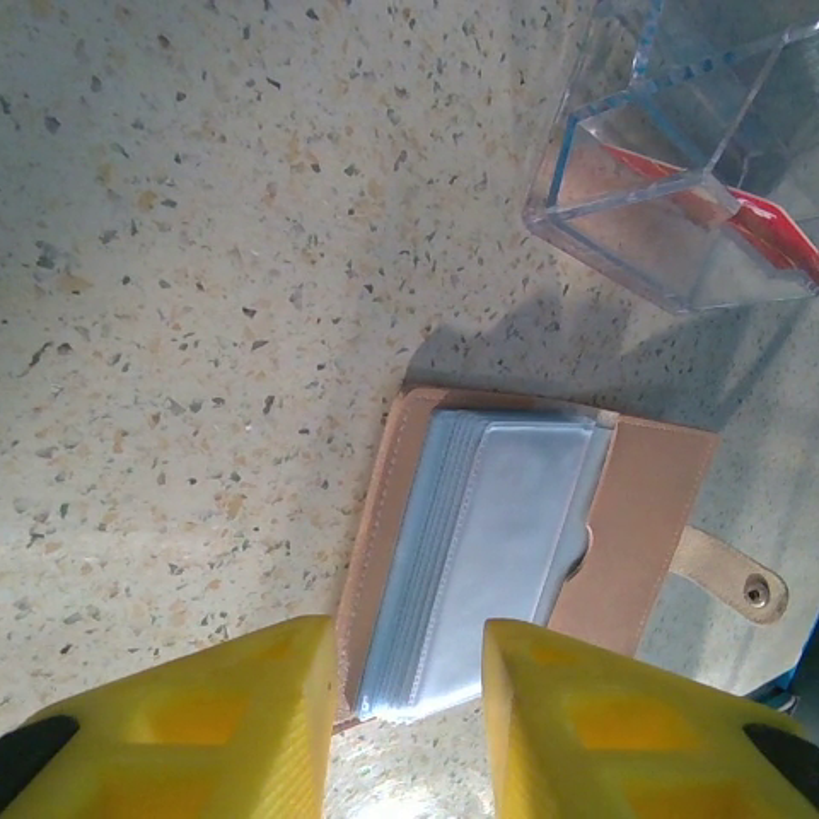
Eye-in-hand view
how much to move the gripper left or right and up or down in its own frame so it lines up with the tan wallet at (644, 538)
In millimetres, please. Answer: right 92 mm; down 90 mm
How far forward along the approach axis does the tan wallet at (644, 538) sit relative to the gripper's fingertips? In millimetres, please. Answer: 141 mm
